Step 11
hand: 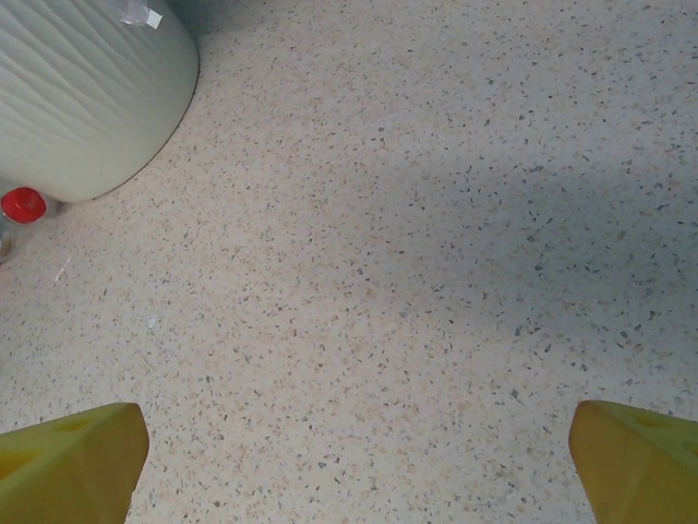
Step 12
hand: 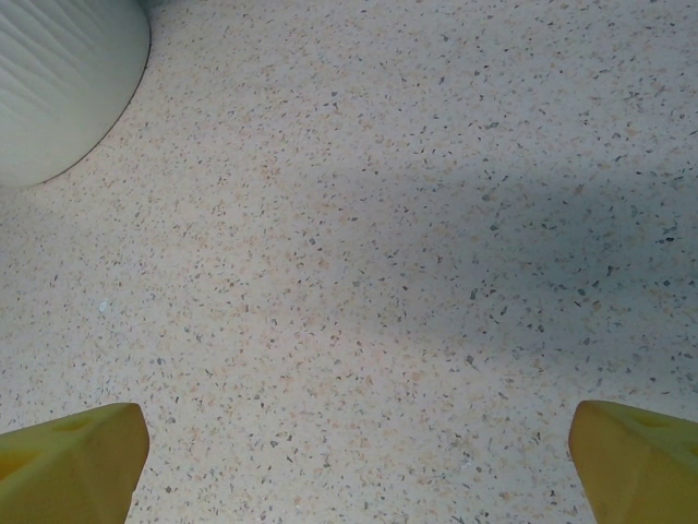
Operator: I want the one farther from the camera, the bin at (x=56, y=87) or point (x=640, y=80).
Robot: the bin at (x=56, y=87)
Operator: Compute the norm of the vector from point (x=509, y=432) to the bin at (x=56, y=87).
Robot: 38 cm
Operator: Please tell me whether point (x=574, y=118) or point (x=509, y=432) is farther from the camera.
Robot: point (x=574, y=118)
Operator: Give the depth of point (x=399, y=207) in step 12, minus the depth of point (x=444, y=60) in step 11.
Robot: -6 cm
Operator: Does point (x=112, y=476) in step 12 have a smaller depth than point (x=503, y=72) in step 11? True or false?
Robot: true
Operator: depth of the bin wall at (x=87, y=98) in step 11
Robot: 32 cm
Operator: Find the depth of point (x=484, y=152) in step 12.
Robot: 23 cm
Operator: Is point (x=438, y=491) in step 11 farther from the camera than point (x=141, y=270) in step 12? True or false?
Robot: false
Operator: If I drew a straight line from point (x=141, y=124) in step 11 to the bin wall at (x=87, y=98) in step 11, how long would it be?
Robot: 5 cm
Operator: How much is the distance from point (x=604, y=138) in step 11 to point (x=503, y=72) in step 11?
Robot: 8 cm
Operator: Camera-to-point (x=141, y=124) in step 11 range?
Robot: 36 cm
